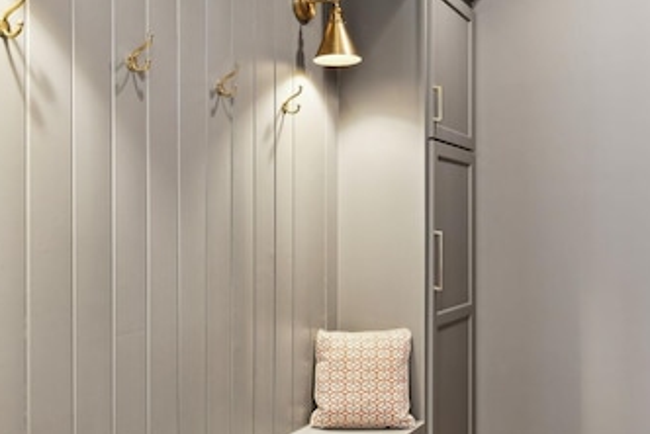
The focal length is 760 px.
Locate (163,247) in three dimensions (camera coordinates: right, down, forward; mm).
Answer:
(-440, 84, 2093)

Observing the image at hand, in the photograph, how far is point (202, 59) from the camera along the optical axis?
225 cm

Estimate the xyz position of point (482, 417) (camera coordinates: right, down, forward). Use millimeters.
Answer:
(704, 895, 3351)

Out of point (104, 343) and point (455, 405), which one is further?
point (455, 405)

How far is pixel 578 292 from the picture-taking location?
3187 mm

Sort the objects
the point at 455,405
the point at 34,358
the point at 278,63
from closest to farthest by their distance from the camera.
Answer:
the point at 34,358, the point at 278,63, the point at 455,405

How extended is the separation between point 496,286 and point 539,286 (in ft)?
0.62

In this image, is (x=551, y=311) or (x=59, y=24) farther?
(x=551, y=311)

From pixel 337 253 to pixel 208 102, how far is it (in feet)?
3.15

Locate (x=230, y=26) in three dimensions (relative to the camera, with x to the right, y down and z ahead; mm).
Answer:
(-292, -589, 2381)

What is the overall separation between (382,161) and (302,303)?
636mm

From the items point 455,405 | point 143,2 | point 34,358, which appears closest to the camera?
point 34,358

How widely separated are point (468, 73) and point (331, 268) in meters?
1.08

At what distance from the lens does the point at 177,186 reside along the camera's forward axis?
2144 millimetres

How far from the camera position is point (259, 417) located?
8.26 ft

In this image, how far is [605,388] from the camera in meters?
3.13

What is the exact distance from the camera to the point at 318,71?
9.56 feet

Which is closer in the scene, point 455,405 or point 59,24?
point 59,24

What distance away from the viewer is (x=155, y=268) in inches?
81.1

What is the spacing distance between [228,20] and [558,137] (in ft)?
5.18

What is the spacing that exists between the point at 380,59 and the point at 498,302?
1.18 metres

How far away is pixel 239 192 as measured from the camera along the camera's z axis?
2.42 meters

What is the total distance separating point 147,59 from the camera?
203 cm
